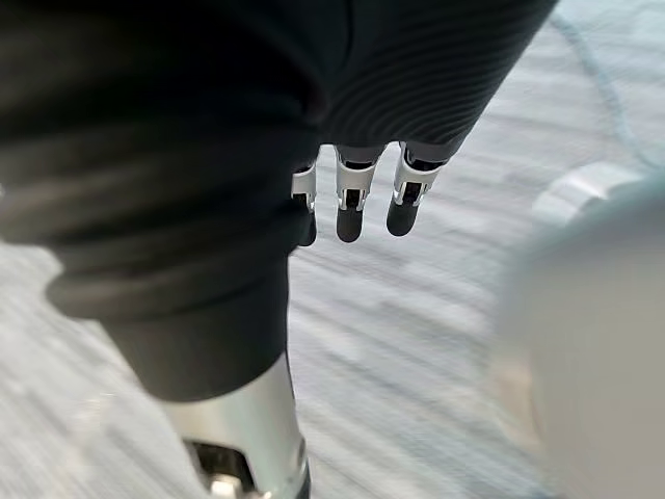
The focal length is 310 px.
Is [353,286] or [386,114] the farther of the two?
[353,286]

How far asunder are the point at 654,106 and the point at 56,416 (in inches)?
58.02

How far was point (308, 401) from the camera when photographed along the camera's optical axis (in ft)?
1.966

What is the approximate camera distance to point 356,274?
25.02 inches

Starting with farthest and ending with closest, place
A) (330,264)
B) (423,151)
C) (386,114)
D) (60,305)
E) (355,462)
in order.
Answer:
1. (330,264)
2. (355,462)
3. (423,151)
4. (386,114)
5. (60,305)

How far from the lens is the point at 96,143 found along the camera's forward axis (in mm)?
37

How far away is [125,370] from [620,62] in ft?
4.089

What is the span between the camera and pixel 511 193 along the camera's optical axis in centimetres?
57.6

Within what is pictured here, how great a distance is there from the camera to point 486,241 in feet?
1.864

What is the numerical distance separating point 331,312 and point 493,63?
582 mm

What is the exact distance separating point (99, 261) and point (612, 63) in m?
0.870

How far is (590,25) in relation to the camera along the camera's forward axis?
61.2cm

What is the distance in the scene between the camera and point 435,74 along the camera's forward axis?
2.62 inches

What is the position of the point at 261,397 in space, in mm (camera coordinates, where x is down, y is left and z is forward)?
(26, 12, 61)

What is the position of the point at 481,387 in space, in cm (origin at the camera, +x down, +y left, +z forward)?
(20.1, -25.4, 51.1)

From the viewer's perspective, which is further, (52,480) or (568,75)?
(52,480)

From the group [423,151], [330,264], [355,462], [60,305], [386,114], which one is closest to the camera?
[60,305]

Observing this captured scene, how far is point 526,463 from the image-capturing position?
1.525 ft

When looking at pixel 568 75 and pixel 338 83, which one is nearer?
pixel 338 83

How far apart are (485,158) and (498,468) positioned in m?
0.533

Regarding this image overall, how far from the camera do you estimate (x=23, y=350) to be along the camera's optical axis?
35.89 inches

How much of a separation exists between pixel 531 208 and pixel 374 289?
0.313 meters

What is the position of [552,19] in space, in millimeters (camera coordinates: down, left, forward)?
(-510, -474, 643)
